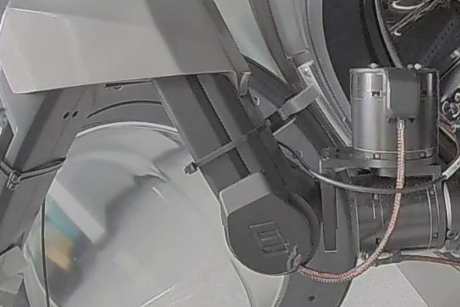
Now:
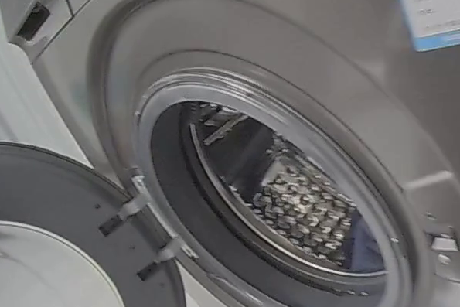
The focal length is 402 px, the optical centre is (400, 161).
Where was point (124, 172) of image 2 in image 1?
[287, 60]
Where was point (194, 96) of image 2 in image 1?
out of view
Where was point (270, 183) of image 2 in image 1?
[459, 88]
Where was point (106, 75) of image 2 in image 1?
out of view
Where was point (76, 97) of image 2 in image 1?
out of view
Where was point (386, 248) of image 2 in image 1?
out of view
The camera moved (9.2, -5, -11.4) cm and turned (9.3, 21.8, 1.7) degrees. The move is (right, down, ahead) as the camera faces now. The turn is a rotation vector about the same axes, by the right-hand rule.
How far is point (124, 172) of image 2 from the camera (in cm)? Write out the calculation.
Match in image 1: (287, 60)
Lens distortion: too large to triangulate
Estimated depth ≈ 44.4 cm
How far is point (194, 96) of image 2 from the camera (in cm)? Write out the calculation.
Match in image 1: out of view, so can't triangulate
Estimated depth ≈ 29.0 cm
